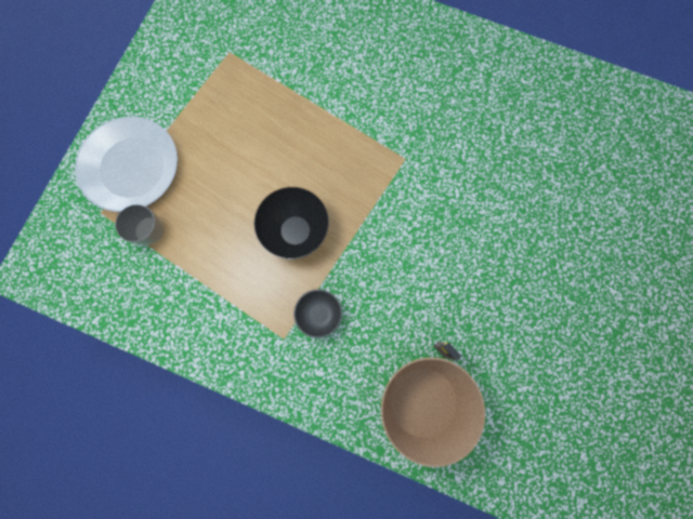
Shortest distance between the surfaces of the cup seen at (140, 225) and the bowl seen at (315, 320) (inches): 10.9
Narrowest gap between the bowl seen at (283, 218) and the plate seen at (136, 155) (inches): 7.2
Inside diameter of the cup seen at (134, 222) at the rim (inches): 2.6
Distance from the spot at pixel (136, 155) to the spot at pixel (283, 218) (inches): 12.3
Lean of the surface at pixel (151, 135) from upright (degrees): 58
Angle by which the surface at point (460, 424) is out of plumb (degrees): 16
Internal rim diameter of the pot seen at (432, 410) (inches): 6.1
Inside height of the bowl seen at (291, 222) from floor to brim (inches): 2.2
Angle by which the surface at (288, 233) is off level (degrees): 1
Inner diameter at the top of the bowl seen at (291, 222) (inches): 5.1
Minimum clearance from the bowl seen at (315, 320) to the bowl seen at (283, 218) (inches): 2.3
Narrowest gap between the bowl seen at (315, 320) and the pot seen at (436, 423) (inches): 4.8
